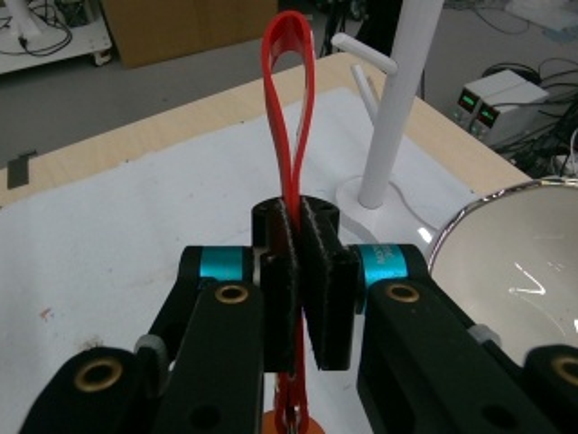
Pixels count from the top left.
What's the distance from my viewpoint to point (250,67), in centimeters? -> Approximately 168.3 cm.
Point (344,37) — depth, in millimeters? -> Approximately 202 mm.
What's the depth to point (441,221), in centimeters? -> Approximately 32.4 cm.
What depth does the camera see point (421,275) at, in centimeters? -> Approximately 8.4 cm.
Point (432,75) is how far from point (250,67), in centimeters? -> Approximately 76.0 cm.
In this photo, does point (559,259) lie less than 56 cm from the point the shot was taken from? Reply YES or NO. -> YES.
